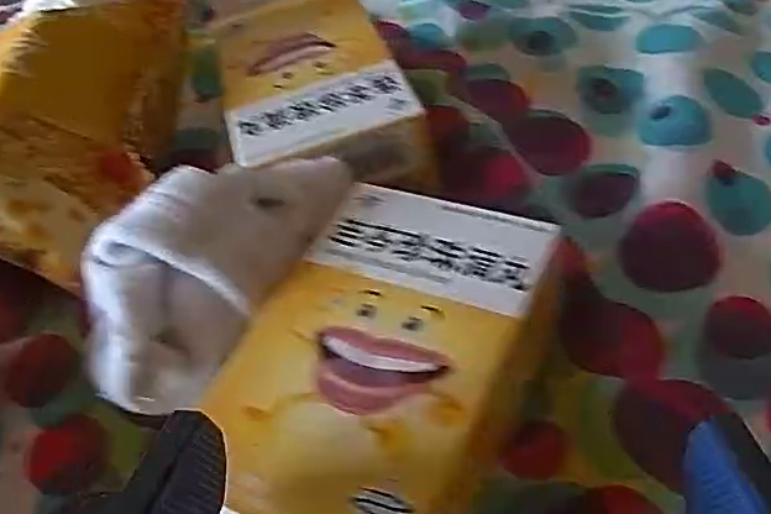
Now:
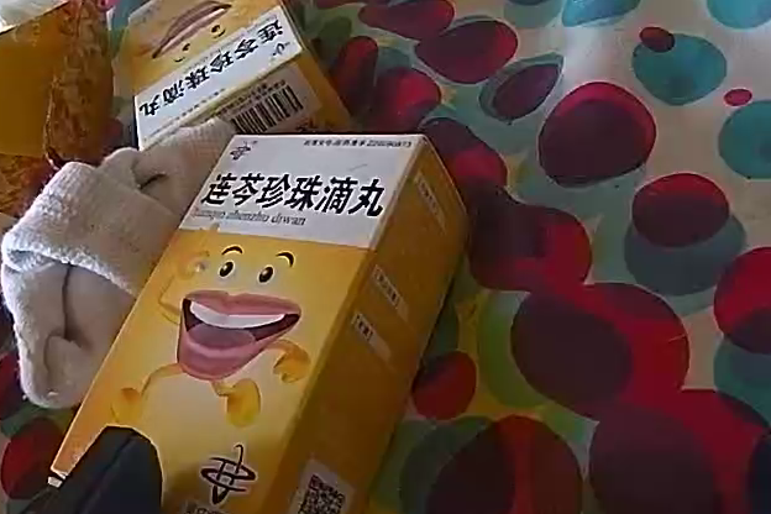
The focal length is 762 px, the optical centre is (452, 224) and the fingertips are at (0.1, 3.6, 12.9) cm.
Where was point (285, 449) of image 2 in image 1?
[438, 488]
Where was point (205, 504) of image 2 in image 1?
out of view
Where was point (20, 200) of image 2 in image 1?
[88, 186]
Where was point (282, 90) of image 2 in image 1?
[391, 144]
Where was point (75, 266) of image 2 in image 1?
[187, 274]
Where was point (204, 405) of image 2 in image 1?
[350, 436]
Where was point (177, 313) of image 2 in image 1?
[310, 343]
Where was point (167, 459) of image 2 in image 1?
[307, 482]
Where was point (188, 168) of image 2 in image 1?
[308, 201]
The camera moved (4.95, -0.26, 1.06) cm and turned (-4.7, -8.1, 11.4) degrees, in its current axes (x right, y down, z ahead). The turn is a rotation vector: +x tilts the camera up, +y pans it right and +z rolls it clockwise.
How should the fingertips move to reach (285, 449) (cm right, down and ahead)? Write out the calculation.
Same point in image 1: (438, 488)
Lens distortion: small
Without the rotation = (438, 488) rotated by (4.7, 8.1, -11.4) degrees = (590, 410)
Shift in x = 590 - 285 = 305 px
Pixels from centre = 590 - 452 = 138 px
Depth = (focal length * move right - pixels from centre * move ahead) / shift = (762 * 4.95 - 138 * 1.06) / 305 = (3771.9 - 146.28) / 305 = 3625.62 / 305 = 11.9 cm
Right of the camera ~ -2.7 cm
Down from the camera ~ 3.7 cm
From the fingertips = (right, down, depth) - fingertips = (-2.7, 3.7, 11.9) - (0.1, 3.6, 12.9) = (-2.8, 0.1, -1.0) cm
Between the fingers? maybe
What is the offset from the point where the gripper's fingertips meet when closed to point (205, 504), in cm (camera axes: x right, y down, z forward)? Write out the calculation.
Same point in image 1: out of view, so can't triangulate
Depth ~ 11.0 cm
Right of the camera ~ -3.9 cm
Down from the camera ~ 4.4 cm
From the fingertips = (right, down, depth) - fingertips = (-3.9, 4.4, 11.0) - (0.1, 3.6, 12.9) = (-4.0, 0.8, -1.9) cm
Between the fingers? maybe
